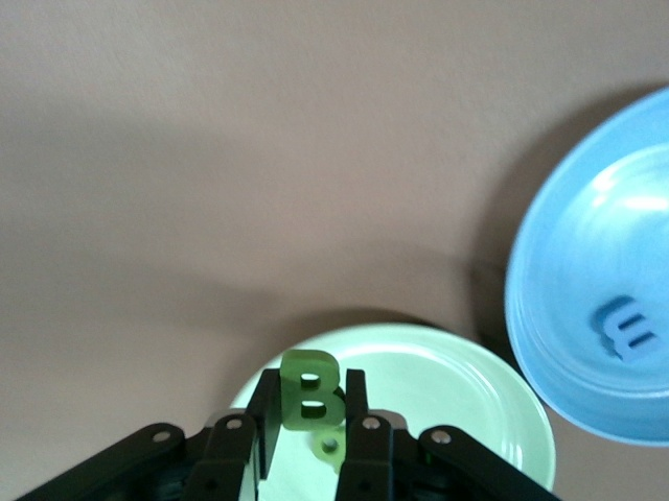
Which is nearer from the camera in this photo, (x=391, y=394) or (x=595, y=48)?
(x=595, y=48)

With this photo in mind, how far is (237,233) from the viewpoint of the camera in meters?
0.23

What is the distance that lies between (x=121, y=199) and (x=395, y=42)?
0.549 feet

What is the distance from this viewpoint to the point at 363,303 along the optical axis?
237mm

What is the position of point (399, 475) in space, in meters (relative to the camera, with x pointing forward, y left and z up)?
(0.107, -0.017, -0.059)

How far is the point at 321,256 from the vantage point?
23.0 cm

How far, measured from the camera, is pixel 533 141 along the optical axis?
0.21 metres

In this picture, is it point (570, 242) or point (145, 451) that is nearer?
point (145, 451)

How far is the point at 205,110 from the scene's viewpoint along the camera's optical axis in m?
0.21

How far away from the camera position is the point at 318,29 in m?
0.20

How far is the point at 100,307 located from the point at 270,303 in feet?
0.33

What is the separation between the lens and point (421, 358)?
0.772 ft

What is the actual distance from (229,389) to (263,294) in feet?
0.23

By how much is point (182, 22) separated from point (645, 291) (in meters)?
0.29

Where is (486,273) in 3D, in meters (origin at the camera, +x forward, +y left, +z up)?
(0.232, -0.085, -0.011)

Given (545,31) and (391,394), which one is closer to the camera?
(545,31)

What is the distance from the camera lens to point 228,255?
0.755 feet

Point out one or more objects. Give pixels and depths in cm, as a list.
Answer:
- green plate (480, 386): 23.9 cm
